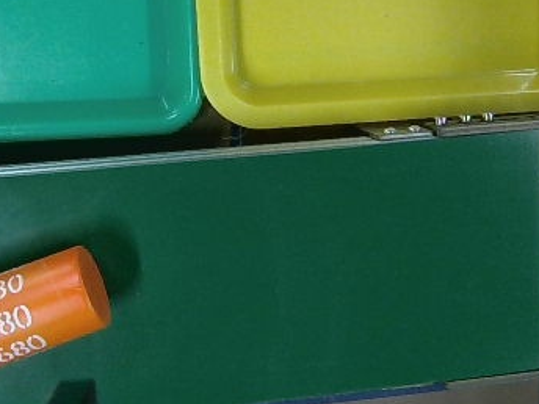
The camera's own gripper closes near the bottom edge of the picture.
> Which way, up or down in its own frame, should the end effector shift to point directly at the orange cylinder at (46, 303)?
Down
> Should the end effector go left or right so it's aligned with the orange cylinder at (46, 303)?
Left
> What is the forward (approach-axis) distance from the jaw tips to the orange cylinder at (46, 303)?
21 cm
